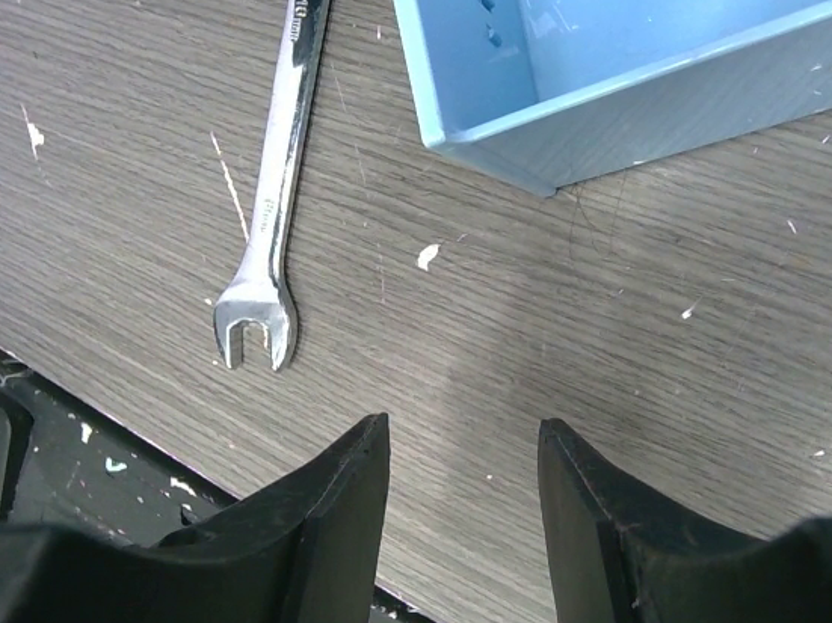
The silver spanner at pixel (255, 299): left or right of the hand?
To center on the silver spanner at pixel (255, 299), the arm must translate left.
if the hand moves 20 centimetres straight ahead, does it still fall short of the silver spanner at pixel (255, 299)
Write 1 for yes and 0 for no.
0
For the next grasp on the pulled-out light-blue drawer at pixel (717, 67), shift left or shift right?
To reach the pulled-out light-blue drawer at pixel (717, 67), the hand has to go right.
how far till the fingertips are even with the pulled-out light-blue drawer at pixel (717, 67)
The approach-axis offset between the TCP and the pulled-out light-blue drawer at pixel (717, 67) is 1.3 centimetres.
